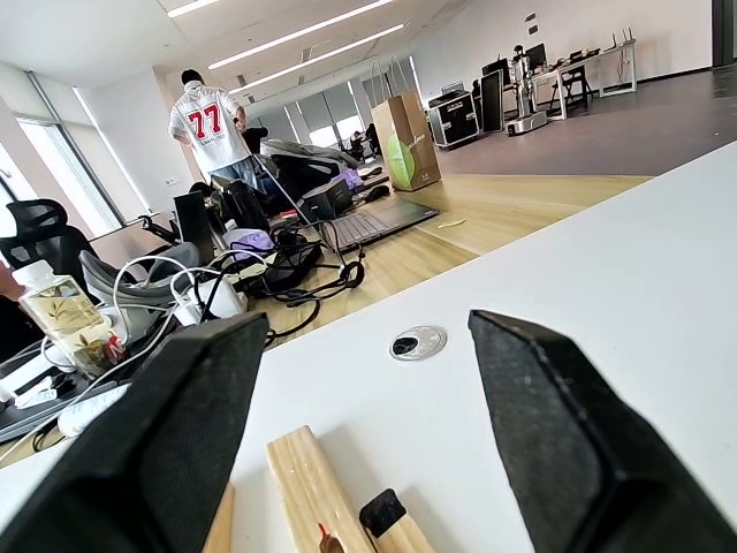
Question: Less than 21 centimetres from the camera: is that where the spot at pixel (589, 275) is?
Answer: no

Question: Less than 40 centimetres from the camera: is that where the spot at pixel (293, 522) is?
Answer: yes

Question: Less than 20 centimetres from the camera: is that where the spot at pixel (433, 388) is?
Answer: no

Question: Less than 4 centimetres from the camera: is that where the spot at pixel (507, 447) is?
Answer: no

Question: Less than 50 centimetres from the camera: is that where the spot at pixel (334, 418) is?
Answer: yes

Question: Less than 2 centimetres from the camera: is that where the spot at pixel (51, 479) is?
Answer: no

